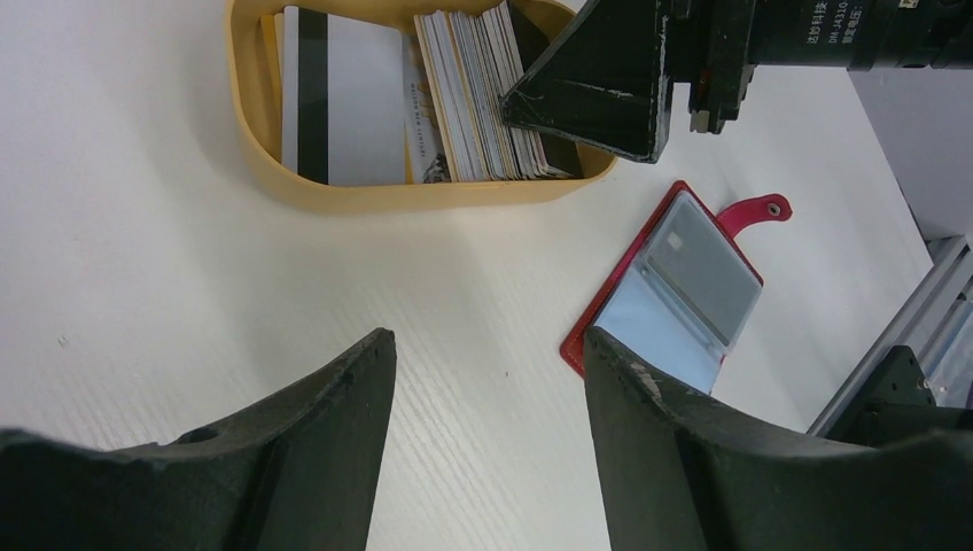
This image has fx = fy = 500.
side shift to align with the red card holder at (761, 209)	188 millimeters right
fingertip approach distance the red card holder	171 millimeters
